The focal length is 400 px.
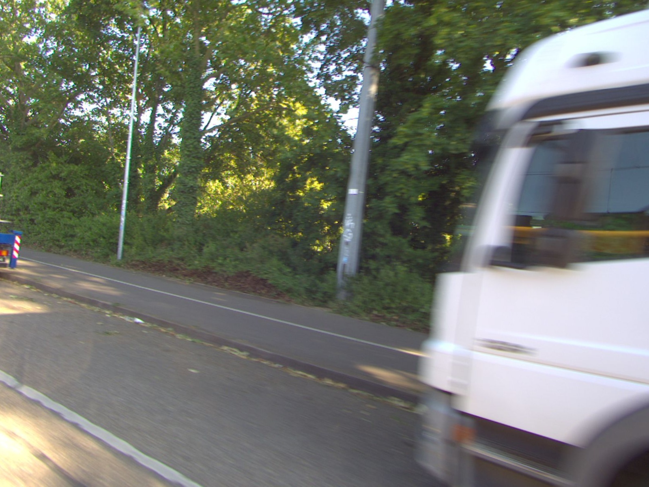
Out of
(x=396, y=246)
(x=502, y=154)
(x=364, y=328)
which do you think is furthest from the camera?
(x=396, y=246)

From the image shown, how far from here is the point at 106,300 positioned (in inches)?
306

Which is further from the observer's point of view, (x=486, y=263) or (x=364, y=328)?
(x=364, y=328)

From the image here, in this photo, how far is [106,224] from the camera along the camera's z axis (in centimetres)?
1424

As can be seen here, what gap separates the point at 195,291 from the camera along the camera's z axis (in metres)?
10.1

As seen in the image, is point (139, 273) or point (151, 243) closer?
point (139, 273)

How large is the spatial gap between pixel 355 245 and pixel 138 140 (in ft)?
43.3

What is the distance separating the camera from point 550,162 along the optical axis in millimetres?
2454

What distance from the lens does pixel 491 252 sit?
2.25 m

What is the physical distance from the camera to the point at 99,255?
13.6 metres

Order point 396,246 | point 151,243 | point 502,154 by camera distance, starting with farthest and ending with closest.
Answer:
point 151,243
point 396,246
point 502,154

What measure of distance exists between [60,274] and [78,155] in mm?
13901

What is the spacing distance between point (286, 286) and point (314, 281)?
1090 millimetres

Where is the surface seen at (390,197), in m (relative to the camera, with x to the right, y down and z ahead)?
(1.83, -1.23, 11.44)

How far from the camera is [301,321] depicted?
788cm

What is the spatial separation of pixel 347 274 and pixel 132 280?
228 inches

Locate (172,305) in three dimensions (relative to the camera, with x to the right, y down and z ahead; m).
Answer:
(-3.05, 1.21, 7.86)

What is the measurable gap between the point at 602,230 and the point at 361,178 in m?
8.21

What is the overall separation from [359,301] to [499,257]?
6.84 meters

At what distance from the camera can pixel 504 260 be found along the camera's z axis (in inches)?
86.8

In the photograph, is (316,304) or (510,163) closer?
(510,163)

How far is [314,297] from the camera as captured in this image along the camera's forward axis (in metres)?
10.0

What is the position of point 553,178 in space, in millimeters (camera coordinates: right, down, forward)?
(1121, -307, 2038)
